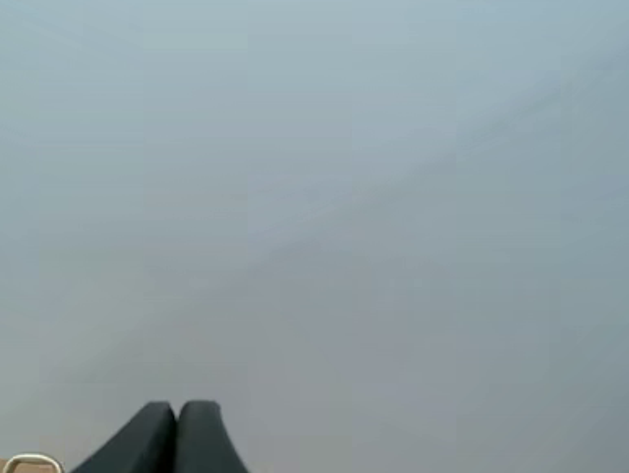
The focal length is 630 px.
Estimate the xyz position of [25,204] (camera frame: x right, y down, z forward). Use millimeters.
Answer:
(-257, -28, 539)

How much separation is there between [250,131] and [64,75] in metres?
0.160

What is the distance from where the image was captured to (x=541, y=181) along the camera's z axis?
19.49 inches

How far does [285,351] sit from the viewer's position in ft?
1.823

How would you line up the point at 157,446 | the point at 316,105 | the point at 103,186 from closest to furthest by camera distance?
the point at 157,446, the point at 316,105, the point at 103,186

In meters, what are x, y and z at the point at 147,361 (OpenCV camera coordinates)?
(-0.155, 0.116, 0.572)

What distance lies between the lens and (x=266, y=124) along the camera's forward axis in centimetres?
50.1

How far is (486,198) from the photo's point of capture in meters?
0.502

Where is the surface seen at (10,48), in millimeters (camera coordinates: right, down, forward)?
(-249, -155, 499)

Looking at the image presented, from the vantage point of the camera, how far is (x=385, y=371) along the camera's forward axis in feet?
1.810

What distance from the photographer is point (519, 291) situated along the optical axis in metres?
0.521

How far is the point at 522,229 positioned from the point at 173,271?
28.8 cm

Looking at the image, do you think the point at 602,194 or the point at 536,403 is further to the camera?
the point at 536,403

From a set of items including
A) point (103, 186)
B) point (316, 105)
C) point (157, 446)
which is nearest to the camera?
point (157, 446)

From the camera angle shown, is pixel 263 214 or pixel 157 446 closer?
pixel 157 446

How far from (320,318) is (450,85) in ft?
0.704

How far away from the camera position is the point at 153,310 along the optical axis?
0.557 m

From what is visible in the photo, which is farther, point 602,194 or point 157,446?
point 602,194

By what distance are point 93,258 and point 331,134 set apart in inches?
9.32

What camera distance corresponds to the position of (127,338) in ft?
1.861

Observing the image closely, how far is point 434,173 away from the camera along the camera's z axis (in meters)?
0.500

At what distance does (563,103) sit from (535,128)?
0.081 feet

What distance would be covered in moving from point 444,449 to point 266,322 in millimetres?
195
